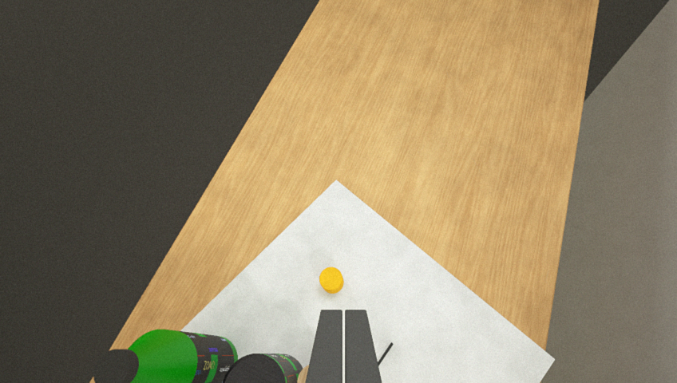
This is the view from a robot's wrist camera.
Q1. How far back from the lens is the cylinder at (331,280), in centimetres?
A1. Approx. 47.4 cm

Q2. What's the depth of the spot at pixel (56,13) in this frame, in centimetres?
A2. Approx. 212.5 cm

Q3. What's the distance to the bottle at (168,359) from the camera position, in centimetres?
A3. Approx. 32.6 cm

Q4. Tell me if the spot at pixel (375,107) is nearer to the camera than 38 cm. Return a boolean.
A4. False

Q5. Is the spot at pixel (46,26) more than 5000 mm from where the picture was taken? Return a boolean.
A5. False

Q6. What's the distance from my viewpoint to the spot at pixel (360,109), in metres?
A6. Approx. 0.630 m

